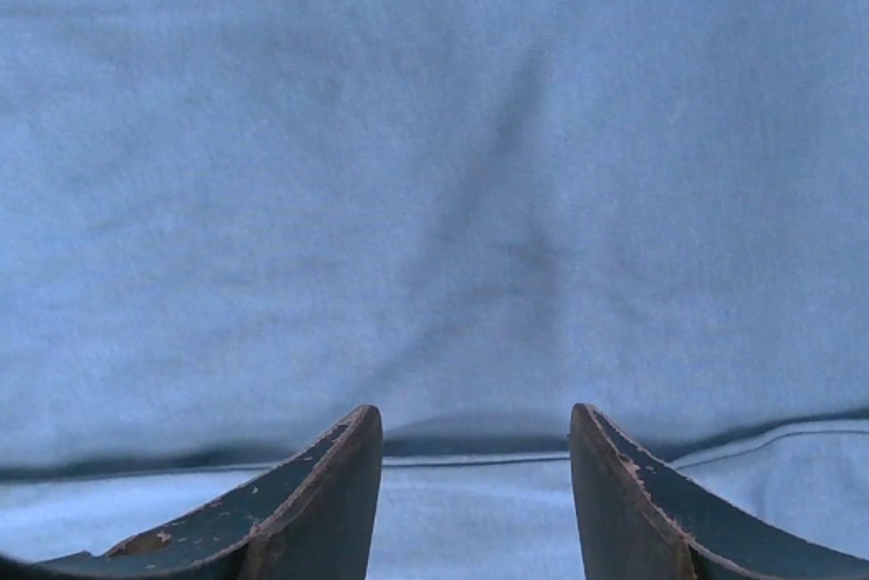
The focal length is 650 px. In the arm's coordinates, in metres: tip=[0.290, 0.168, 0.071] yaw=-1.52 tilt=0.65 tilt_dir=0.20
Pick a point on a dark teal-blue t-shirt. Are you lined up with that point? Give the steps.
Dark teal-blue t-shirt: at (491, 174)
Where the gripper would land if it went straight down: (498, 352)
Gap right in the image ≈ -0.001 m
Gap up in the image ≈ 0.054 m
Image right, in the arm's axes = (cos(yaw), sin(yaw)) = (cos(-1.52), sin(-1.52)) = (0.051, -0.999)
Image up, in the arm's axes = (-sin(yaw), cos(yaw)) = (0.999, 0.051)
Move = gap right × image right + gap up × image up = -0.001 × (0.051, -0.999) + 0.054 × (0.999, 0.051) = (0.054, 0.004) m
Goal = tip + move = (0.290, 0.168) + (0.054, 0.004) = (0.344, 0.172) m
Length of the move = √(0.054² + 0.004²) = 0.054 m
Lined up (within 0.02 m)? 0.054 ≥ 0.02, so no
